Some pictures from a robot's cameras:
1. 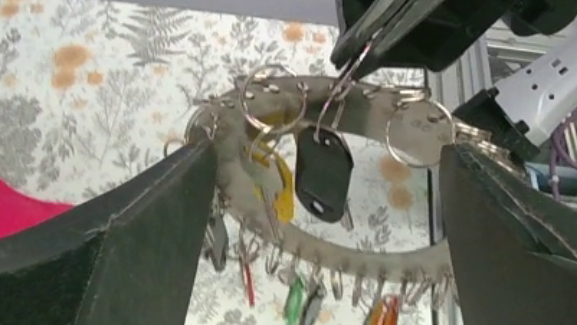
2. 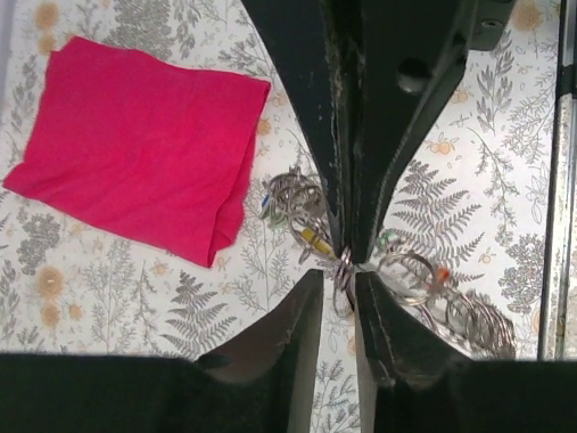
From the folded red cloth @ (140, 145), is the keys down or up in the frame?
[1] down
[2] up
1
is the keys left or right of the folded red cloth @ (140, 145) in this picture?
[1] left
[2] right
2
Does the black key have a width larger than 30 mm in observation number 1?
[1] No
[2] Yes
1
